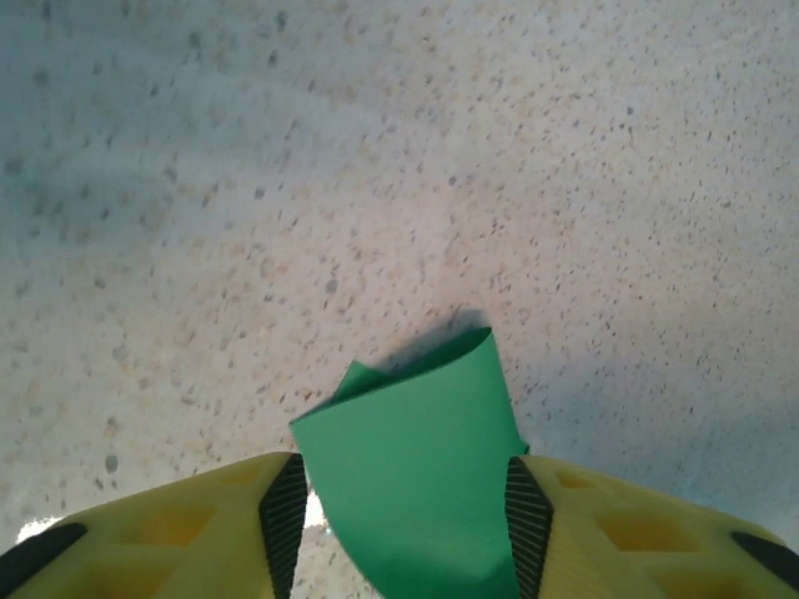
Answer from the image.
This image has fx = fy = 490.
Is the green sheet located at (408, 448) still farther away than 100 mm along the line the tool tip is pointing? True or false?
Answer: False
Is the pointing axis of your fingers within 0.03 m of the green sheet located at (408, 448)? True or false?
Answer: False
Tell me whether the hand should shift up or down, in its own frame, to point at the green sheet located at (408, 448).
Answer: Down
